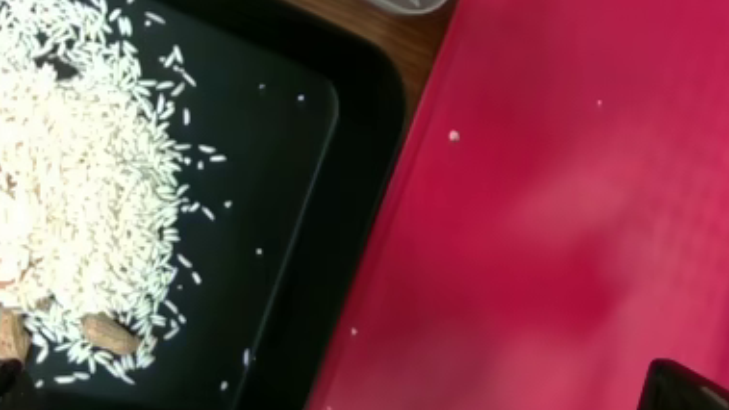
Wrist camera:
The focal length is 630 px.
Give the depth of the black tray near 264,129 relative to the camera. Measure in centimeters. 24.6 centimeters, roughly.
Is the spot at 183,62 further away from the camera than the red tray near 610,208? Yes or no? No.
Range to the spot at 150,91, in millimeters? 224 millimeters.
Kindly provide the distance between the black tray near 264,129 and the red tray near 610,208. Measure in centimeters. Roughly 19.3 centimeters.
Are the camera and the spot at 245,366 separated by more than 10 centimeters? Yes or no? Yes.
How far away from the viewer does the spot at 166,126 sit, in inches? I'd estimate 9.0 inches.
